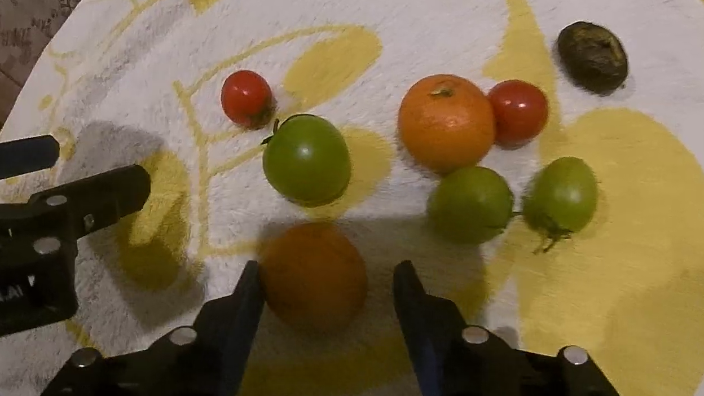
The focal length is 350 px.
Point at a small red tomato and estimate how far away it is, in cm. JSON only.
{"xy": [246, 97], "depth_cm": 15.3}
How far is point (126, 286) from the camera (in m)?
0.152
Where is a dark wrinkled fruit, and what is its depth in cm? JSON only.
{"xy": [592, 56], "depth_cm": 11.9}
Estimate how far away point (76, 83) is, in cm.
22.3
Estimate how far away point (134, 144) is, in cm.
18.2
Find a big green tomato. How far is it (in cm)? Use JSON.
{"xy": [307, 159], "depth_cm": 12.7}
